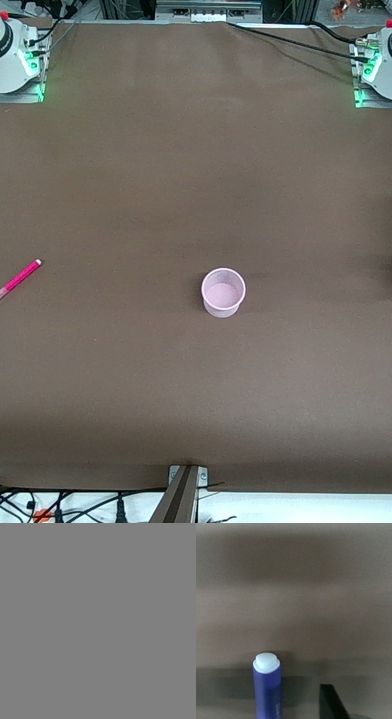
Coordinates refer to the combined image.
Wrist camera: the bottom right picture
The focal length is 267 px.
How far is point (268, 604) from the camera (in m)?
0.143
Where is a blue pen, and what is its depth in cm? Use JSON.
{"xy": [268, 706], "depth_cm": 15.0}
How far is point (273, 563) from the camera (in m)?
0.136
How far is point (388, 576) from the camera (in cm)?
13.3
